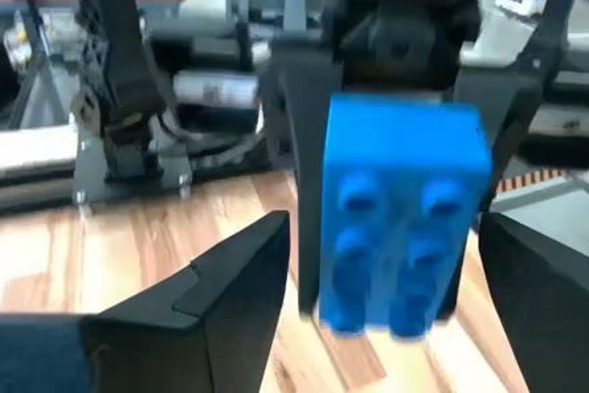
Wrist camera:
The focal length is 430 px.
The blue block located at (408, 160) — how long is it in cm? Leave out the unit. -> 5.9
In the real world, how wide is the blue block located at (408, 160) in cm? Leave out the unit. -> 3.1
Give me the depth of the blue block located at (408, 160). Use cm. Leave out the unit. -> 8.4
